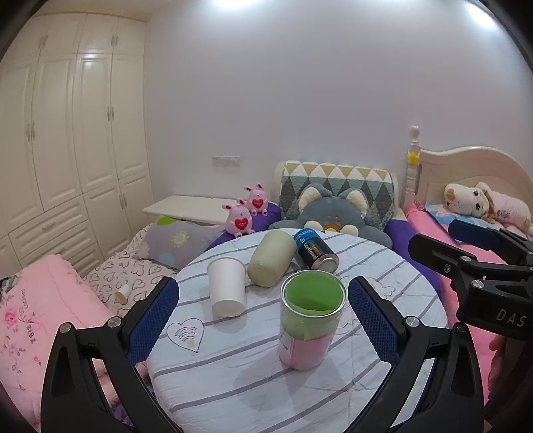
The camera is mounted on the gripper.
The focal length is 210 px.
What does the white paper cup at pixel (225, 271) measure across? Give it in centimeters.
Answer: 5.7 cm
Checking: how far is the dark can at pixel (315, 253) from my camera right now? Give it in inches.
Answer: 15.0 in
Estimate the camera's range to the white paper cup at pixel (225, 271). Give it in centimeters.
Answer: 32.9 cm
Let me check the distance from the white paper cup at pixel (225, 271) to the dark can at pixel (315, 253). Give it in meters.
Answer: 0.173 m
